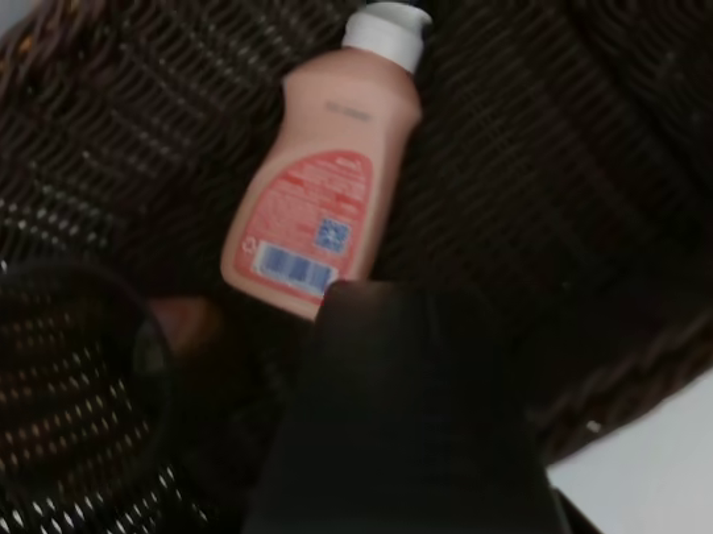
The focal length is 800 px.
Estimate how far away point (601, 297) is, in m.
0.281
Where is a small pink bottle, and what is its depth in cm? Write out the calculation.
Position in the image: (327, 211)
Opposite edges: (278, 132), (397, 177)
Size in pixels = √((397 − 278)² + (177 − 132)²) = 127 px
True size ≈ 4.6 cm
Distance from the camera = focal length × true size ÷ size in pixels = 800 × 4.6 ÷ 127 = 29.0 cm
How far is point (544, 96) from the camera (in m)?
0.294
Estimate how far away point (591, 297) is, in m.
0.288
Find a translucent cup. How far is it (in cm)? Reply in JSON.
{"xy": [58, 371], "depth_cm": 31.0}
